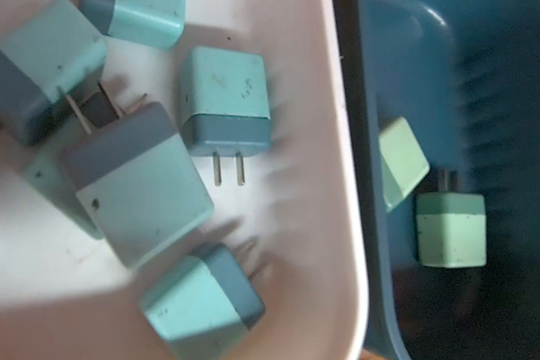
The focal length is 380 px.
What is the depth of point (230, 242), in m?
0.20
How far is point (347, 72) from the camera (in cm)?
18.3
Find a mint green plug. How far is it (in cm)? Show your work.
Location: (404, 164)
Edges: (401, 117), (407, 196)
Apparent span = √((407 - 401)² + (196 - 117)²) = 79 px
Actual span ≈ 4.5 cm
Distance from the camera = focal length × actual span / apparent span = 380 × 4.5 / 79 = 21.6 cm
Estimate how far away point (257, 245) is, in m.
0.21
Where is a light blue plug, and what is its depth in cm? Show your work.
Location: (204, 306)
Edges: (163, 338), (246, 275)
Apparent span = √((246 - 163)² + (338 - 275)²) = 104 px
Actual span ≈ 4.5 cm
Distance from the camera = focal length × actual span / apparent span = 380 × 4.5 / 104 = 16.4 cm
